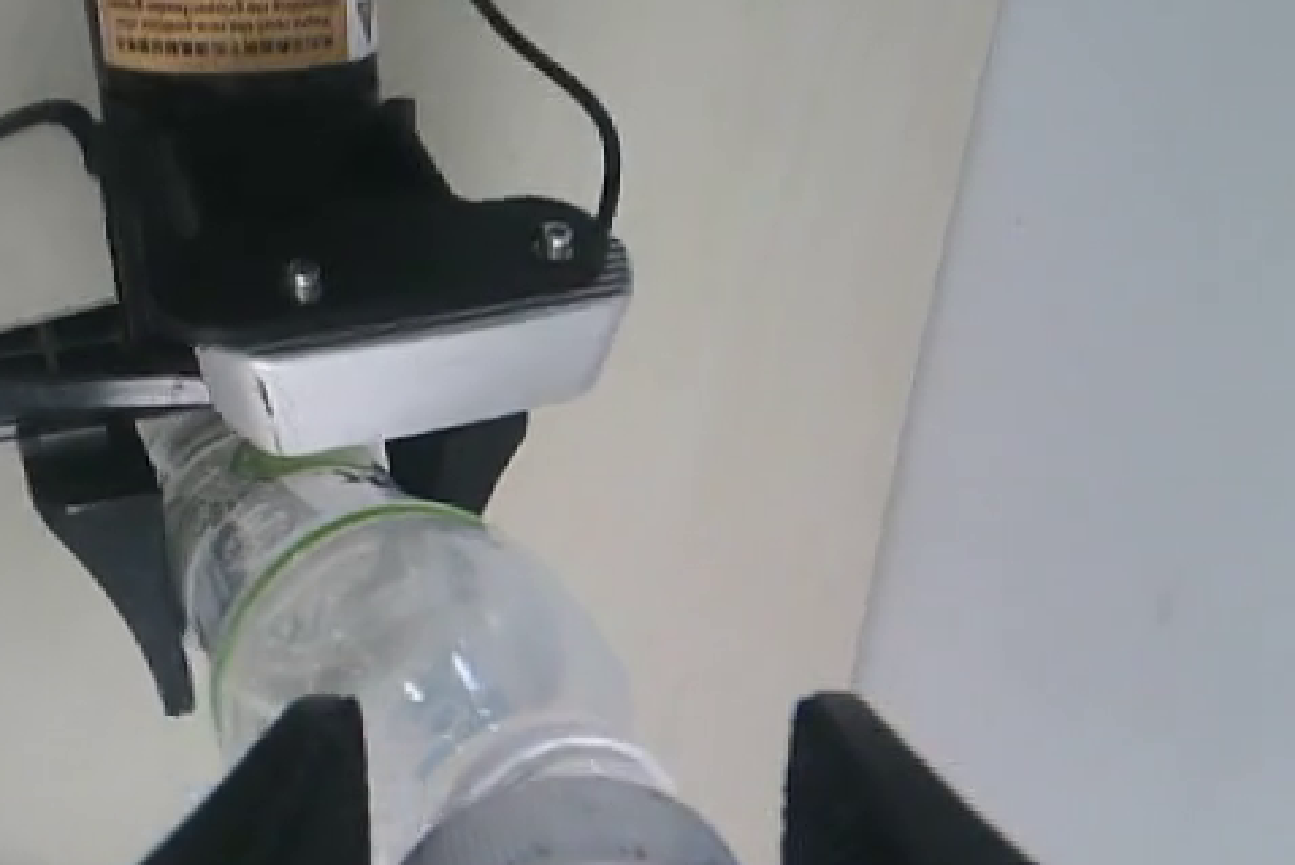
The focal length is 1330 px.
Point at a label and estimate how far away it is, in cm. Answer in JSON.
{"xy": [155, 28], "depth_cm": 24.4}
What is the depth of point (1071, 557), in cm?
45.9
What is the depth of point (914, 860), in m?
0.085
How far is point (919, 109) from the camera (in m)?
0.580
